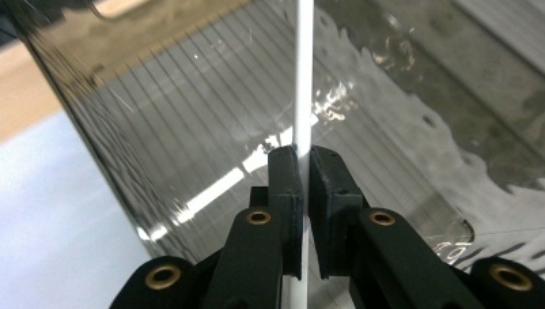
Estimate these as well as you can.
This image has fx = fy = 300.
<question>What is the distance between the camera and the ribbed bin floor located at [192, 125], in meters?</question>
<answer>Approximately 0.208 meters.</answer>
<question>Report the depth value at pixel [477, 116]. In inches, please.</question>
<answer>Estimated at 8.4 inches.</answer>
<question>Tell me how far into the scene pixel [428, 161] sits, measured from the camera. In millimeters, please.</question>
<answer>Roughly 204 millimeters.</answer>
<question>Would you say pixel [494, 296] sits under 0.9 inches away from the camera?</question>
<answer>No</answer>
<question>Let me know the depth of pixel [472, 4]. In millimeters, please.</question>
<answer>Somewhere near 246 millimeters.</answer>
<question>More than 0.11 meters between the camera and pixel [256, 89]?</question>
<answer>Yes</answer>
